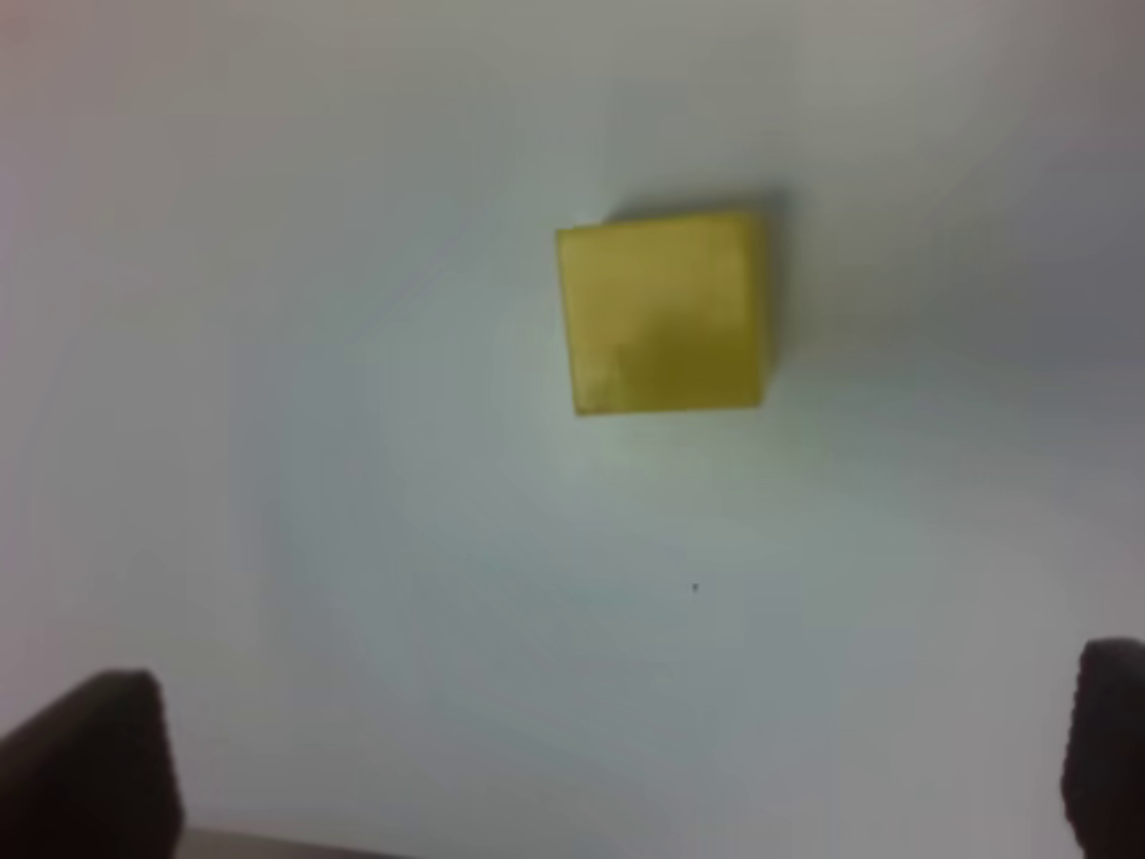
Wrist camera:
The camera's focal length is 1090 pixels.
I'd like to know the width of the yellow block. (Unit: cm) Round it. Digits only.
4
